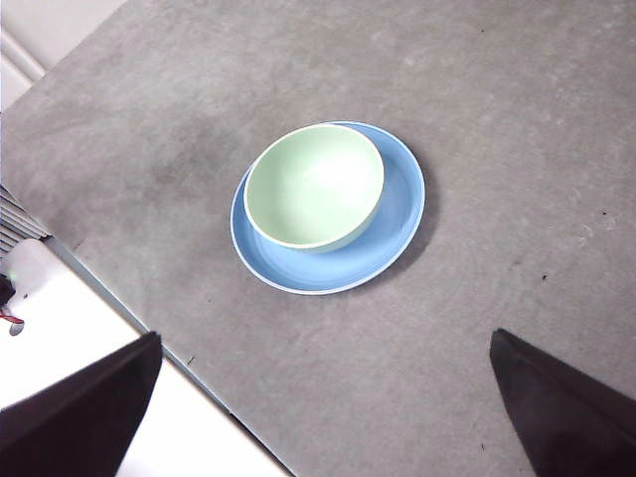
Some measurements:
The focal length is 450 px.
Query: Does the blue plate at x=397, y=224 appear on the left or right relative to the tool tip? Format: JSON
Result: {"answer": "right"}
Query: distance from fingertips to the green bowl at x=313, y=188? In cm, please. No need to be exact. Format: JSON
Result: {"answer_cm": 36}
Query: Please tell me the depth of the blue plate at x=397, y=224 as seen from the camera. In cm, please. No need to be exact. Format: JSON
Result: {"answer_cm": 44}
